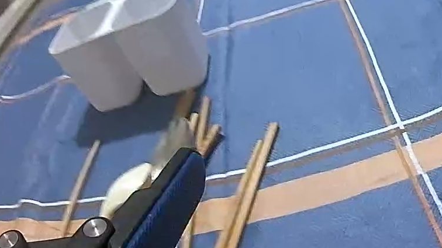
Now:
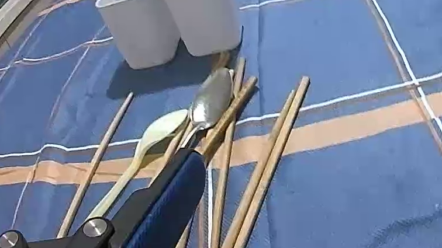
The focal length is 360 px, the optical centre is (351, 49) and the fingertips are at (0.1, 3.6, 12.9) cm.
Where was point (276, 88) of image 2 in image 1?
[243, 136]
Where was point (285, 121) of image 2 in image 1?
[250, 180]
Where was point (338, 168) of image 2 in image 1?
[309, 242]
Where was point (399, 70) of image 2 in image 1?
[381, 109]
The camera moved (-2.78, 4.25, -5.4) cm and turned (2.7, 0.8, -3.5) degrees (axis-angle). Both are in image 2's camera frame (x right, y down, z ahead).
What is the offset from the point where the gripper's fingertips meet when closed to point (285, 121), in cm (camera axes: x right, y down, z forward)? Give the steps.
Same point in image 1: (250, 180)
Lens distortion: too large to triangulate
Depth by eye ~ 28.9 cm
Right of the camera ~ -5.4 cm
Down from the camera ~ 5.9 cm
Offset = (right, down, depth) - fingertips = (-5.4, 5.9, 28.9) - (0.1, 3.6, 12.9) = (-5.5, 2.3, 16.0) cm
Between the fingers? no
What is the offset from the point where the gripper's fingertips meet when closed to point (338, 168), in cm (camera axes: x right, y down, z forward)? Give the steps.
Same point in image 1: (309, 242)
Lens distortion: too large to triangulate
Depth by eye ~ 25.0 cm
Right of the camera ~ -0.9 cm
Down from the camera ~ 8.7 cm
Offset = (right, down, depth) - fingertips = (-0.9, 8.7, 25.0) - (0.1, 3.6, 12.9) = (-1.0, 5.1, 12.1) cm
Between the fingers? no
